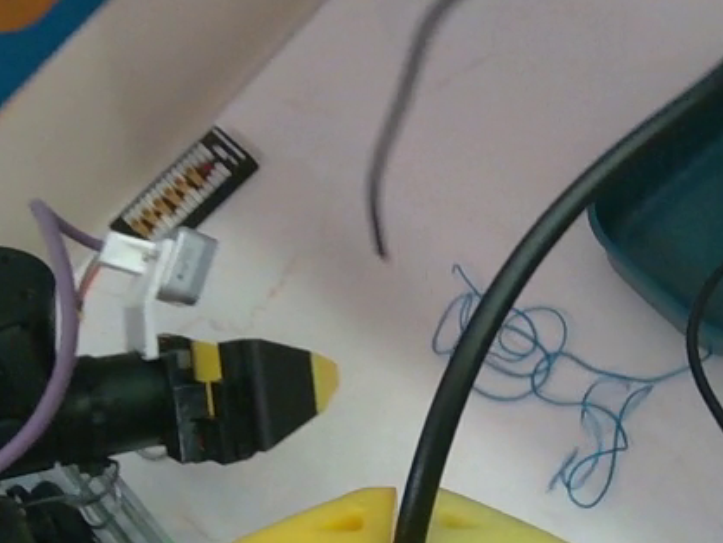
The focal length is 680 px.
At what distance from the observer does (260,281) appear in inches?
23.41

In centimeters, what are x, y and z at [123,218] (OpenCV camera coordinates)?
(-22.5, -5.0, 65.6)

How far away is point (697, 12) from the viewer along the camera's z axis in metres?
0.562

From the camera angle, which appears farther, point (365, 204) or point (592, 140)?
point (365, 204)

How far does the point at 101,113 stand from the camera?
2.237ft

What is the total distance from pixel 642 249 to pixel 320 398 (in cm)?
26.5

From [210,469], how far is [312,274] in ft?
0.579

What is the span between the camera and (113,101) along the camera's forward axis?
0.685 metres

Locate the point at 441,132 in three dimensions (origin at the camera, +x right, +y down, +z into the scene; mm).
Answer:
(71, -123, 599)

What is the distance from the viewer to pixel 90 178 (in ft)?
2.328

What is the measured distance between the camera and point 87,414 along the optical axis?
0.343 meters

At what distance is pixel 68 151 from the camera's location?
2.218ft

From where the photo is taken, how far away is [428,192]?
57.6 cm

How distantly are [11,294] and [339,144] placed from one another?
377 mm

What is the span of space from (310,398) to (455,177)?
0.882 ft

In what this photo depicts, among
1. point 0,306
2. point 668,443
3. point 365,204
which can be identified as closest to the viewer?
point 0,306

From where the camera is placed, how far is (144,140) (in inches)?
28.84

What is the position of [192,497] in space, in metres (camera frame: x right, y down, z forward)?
(-0.129, 0.174, 0.525)

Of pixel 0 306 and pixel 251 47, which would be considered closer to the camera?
pixel 0 306

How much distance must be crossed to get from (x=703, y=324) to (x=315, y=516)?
372 millimetres

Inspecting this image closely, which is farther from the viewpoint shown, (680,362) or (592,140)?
(592,140)

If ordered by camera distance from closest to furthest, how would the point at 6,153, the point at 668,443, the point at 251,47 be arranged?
the point at 668,443 < the point at 6,153 < the point at 251,47

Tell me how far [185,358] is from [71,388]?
5.7 centimetres
